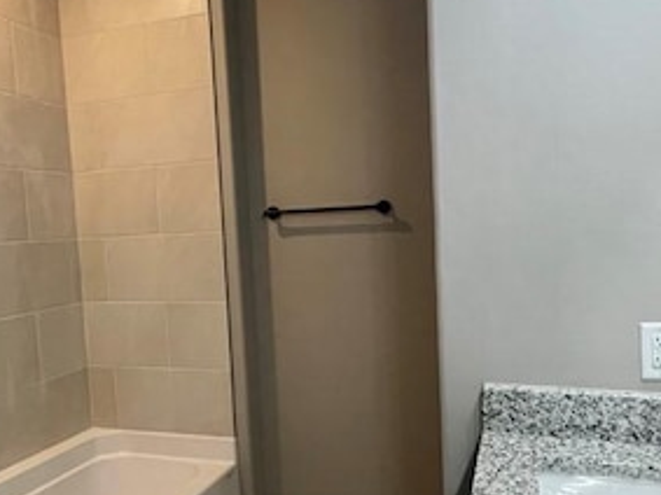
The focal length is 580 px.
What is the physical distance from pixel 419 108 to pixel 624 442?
53.1 inches

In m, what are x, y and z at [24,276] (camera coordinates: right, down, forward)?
(-1.17, 0.11, 2.15)

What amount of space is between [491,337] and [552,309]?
14cm

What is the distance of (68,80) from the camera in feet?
7.85

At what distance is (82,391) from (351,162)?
1.49 metres

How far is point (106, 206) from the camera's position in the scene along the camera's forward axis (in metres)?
2.40

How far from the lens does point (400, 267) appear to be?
2.20m

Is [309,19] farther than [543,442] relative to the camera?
Yes

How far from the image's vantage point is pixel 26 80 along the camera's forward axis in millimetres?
2192

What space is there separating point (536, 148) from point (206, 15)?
4.98 ft

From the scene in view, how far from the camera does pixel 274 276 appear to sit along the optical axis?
2.38 metres

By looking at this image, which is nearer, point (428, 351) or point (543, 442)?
point (543, 442)

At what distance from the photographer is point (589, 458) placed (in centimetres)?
112

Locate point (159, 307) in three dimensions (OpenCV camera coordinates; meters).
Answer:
(-0.71, 0.25, 2.37)

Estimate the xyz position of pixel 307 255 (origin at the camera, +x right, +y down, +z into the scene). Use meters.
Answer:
(-0.10, 0.04, 2.33)

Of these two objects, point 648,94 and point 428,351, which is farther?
point 428,351

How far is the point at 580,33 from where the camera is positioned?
47.8 inches

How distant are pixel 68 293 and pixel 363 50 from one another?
1.53 m

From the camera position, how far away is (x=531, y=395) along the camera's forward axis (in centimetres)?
124

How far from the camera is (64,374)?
2.32 m

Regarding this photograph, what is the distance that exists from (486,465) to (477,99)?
0.75m
